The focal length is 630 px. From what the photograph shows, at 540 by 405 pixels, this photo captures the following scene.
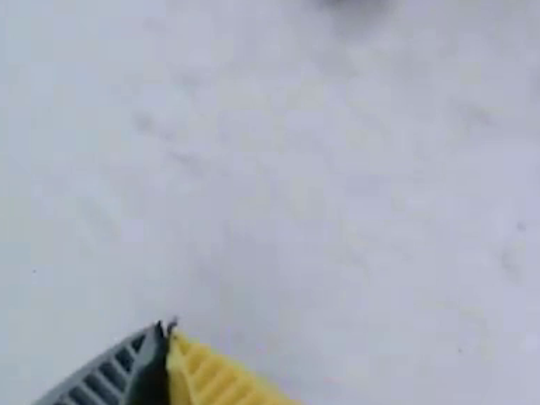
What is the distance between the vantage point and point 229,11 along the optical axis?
0.676ft

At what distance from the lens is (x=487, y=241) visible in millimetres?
162

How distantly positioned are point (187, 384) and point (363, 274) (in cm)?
8.2

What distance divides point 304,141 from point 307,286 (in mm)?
43

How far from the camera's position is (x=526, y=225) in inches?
6.20

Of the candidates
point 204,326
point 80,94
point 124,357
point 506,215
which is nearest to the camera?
point 124,357

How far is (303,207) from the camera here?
19.1 centimetres

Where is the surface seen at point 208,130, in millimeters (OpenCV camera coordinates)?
(-20, -24, 211)

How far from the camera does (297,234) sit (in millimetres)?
192

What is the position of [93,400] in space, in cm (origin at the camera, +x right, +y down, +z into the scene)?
(-2.9, 3.3, 10.1)

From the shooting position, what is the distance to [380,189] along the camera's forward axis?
178mm

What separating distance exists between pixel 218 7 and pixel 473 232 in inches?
4.21

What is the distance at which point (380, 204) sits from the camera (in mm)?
178

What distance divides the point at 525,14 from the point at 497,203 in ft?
0.146

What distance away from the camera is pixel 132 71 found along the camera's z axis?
0.230 m

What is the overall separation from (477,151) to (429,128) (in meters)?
0.014

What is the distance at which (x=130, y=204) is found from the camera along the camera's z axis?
231 millimetres

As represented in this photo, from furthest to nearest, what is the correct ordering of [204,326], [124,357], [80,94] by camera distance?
[80,94], [204,326], [124,357]

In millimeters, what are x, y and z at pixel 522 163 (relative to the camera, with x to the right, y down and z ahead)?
(60, -9, 159)

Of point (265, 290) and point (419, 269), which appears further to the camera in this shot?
point (265, 290)

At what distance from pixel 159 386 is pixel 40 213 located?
16.6 cm

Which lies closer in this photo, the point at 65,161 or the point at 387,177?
the point at 387,177

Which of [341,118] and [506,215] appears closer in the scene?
[506,215]
